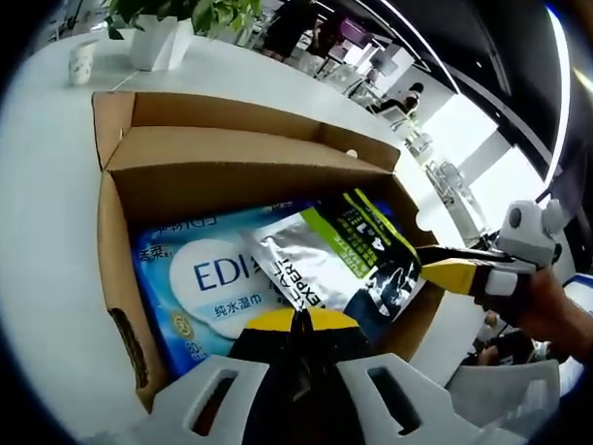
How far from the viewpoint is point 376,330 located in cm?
12.6

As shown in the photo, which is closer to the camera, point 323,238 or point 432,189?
point 323,238

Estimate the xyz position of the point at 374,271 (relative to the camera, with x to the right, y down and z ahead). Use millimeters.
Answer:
(62, 40, 152)

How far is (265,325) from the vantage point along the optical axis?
89mm

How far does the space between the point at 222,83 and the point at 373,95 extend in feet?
12.875

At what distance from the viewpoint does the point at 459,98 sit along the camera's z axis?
11.301 ft

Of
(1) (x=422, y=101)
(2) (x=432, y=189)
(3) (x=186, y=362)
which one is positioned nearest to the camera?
(3) (x=186, y=362)

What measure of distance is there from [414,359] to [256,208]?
0.288 m

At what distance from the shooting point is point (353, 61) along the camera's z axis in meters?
3.279

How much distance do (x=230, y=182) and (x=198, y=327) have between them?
3.64 inches

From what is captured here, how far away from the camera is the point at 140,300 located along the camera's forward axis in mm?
84

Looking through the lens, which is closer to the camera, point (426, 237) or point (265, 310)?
point (265, 310)

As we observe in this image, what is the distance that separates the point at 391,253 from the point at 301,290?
9.8 cm

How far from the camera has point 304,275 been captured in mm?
132

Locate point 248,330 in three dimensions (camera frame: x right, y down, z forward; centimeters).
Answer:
(-2.2, 5.0, 8.4)

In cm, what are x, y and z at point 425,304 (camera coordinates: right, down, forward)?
(12.6, 8.2, 16.0)

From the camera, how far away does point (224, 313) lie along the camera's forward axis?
0.378ft

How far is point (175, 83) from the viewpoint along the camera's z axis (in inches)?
10.52

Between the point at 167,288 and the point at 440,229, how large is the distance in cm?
69.8

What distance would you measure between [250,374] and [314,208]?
0.144 meters

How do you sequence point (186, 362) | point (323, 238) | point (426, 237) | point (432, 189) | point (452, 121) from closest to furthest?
point (186, 362) → point (323, 238) → point (426, 237) → point (432, 189) → point (452, 121)

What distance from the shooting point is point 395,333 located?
5.46 inches

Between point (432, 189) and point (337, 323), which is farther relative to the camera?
point (432, 189)
